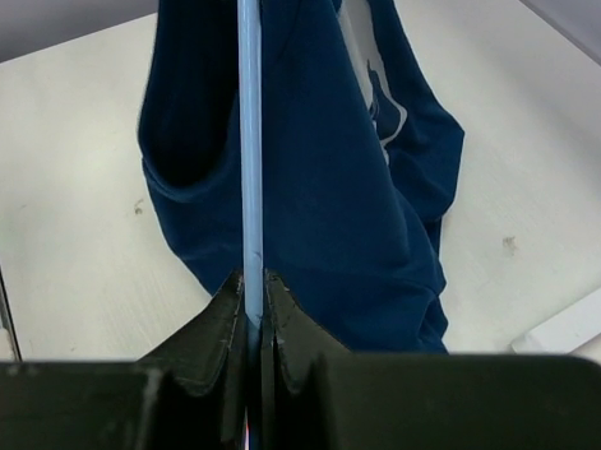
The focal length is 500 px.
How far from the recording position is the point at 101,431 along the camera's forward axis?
0.030m

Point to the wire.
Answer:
[252, 97]

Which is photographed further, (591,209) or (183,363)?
(591,209)

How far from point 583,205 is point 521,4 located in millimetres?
318

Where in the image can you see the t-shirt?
[347, 186]

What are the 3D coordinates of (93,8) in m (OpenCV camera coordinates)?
(-0.270, -0.284, 0.625)

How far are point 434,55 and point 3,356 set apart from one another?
563 millimetres

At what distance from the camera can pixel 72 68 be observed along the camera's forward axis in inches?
22.90

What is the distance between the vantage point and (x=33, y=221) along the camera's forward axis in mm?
472

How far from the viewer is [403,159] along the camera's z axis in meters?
0.485

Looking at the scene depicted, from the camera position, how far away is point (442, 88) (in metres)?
0.590

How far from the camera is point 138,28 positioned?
623 mm

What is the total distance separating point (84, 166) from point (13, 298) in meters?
0.154

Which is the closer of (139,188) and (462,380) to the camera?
(462,380)

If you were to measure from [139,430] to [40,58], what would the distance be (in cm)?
67.7

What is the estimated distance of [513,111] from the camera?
0.578 m

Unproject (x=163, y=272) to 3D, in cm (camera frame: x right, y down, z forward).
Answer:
(-12.5, 4.3, 45.3)

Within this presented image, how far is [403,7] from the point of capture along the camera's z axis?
0.664 m

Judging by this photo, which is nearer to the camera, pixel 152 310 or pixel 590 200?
pixel 152 310
